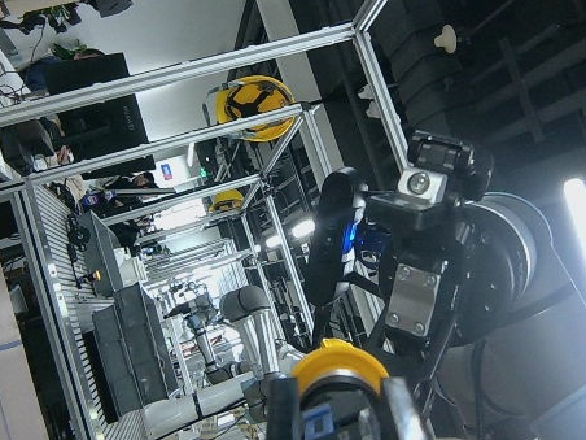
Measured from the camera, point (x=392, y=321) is 27.5cm away.
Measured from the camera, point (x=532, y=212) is 44.9cm away.
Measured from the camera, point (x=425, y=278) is 26.9cm away.
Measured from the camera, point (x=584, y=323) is 42.1cm away.
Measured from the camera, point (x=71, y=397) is 167.1cm away.
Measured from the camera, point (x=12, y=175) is 183.7cm away.
